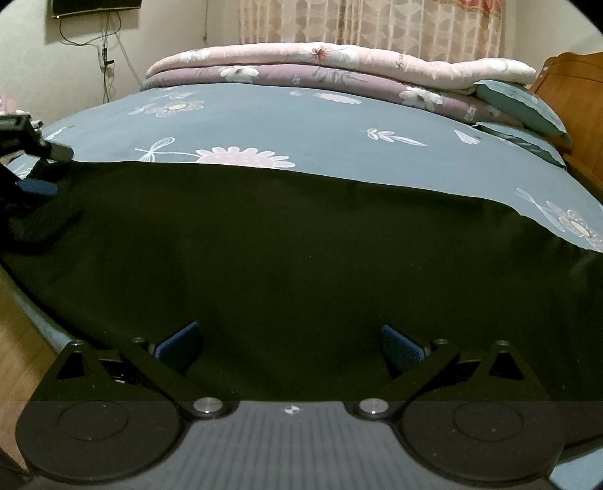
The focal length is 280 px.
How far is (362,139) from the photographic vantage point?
1.402ft

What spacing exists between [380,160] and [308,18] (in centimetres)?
252.7

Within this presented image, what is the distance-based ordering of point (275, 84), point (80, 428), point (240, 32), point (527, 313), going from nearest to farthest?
point (80, 428), point (527, 313), point (275, 84), point (240, 32)

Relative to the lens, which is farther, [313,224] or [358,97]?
[358,97]

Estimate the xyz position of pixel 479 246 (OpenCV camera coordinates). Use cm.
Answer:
(16.1, -1.0, 20.5)

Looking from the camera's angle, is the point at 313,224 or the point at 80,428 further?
the point at 313,224

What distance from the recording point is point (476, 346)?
0.133m

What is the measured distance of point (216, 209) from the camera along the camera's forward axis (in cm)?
22.7

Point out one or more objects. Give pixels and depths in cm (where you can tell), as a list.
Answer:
- black garment [301, 256]: 18.9 cm
- teal pillow [519, 105]
- blue floral sheet [320, 124]: 48.5 cm

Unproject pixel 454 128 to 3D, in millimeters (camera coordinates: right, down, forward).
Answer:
(457, -369, 638)

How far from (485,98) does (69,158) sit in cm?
119.2

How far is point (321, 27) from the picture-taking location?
1.870 meters

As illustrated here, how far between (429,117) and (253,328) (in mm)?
863

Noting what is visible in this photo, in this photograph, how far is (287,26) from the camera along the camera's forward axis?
6.463ft

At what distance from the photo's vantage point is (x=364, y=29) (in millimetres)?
1747

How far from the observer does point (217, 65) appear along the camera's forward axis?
1071 millimetres

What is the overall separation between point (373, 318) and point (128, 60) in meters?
2.348

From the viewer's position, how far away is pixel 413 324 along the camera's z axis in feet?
0.491
